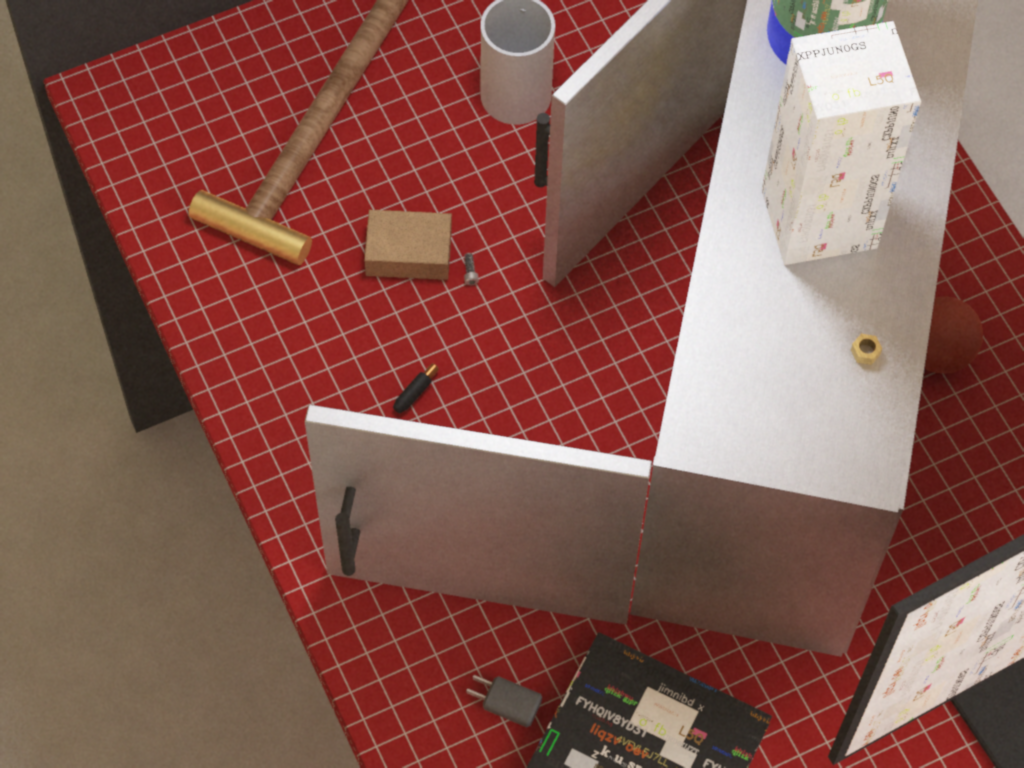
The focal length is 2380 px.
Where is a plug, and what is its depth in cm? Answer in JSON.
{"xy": [415, 389], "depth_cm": 204.6}
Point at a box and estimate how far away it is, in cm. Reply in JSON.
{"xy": [408, 244], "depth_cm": 209.3}
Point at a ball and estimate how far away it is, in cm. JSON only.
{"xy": [952, 336], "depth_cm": 202.0}
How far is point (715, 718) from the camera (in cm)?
190.9
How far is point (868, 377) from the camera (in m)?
1.74
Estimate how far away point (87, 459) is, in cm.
285.0
